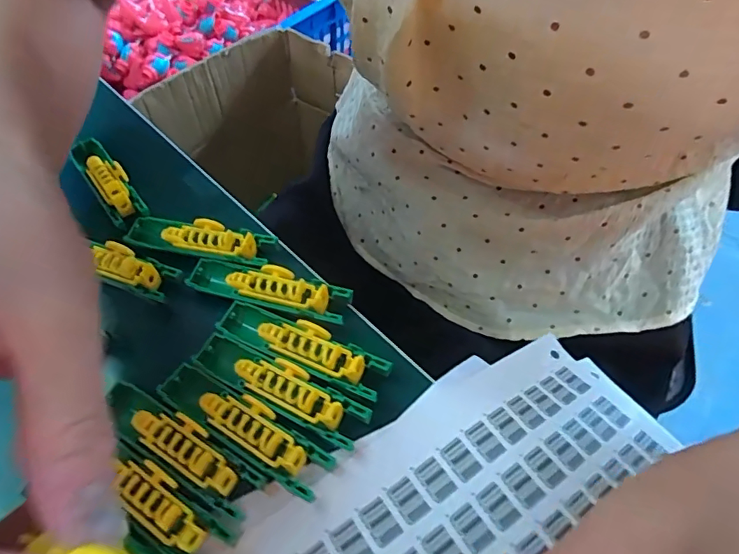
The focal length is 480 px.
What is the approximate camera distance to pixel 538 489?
187 millimetres

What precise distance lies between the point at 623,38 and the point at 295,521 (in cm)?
21.8

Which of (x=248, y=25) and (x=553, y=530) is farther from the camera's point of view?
(x=248, y=25)

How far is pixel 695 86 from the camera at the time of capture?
0.192 metres

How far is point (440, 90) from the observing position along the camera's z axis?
25.9 cm

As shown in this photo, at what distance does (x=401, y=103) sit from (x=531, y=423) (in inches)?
6.98

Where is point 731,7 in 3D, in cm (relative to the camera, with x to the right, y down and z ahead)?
(11.8, -8.8, 16.6)

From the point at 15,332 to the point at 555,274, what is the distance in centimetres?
31.7

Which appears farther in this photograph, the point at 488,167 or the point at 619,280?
the point at 619,280

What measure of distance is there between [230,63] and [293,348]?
30.60 inches

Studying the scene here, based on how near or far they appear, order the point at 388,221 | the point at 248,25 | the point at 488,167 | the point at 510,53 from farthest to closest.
the point at 248,25, the point at 388,221, the point at 488,167, the point at 510,53

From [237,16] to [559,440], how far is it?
118.2 centimetres

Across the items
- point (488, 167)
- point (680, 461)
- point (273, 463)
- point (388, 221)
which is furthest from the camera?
point (388, 221)

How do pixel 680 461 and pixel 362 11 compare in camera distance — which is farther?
pixel 362 11

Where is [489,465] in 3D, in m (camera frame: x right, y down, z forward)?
(0.046, 0.073, 0.190)

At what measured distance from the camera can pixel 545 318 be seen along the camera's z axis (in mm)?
359

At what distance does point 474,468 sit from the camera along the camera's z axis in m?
0.189

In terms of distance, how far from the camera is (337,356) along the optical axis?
20.3 centimetres

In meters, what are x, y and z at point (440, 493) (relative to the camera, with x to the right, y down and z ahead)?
(0.026, 0.081, 0.183)

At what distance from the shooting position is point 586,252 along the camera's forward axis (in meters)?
0.332

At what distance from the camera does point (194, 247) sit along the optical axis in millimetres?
236

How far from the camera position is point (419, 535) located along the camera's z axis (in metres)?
0.175

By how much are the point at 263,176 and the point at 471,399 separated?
34.44 inches
